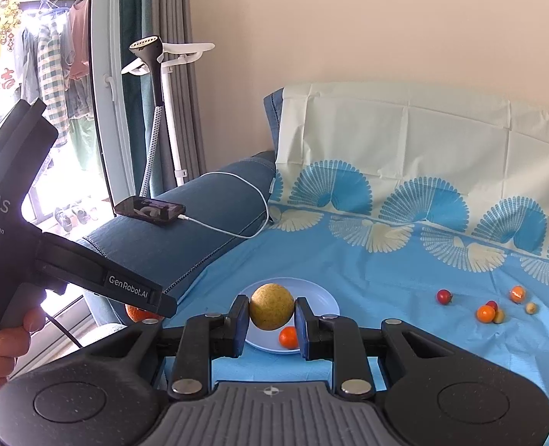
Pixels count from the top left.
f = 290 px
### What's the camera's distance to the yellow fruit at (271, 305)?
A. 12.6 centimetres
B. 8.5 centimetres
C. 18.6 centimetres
A

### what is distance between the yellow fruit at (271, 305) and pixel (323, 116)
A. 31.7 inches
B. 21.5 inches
A

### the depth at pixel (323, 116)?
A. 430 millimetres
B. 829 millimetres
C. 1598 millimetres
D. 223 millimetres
B

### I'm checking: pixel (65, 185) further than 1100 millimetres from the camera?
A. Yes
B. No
A

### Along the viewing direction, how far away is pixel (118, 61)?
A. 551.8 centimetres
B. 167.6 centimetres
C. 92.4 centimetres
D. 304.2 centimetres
C

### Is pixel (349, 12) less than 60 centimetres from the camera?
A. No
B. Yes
A

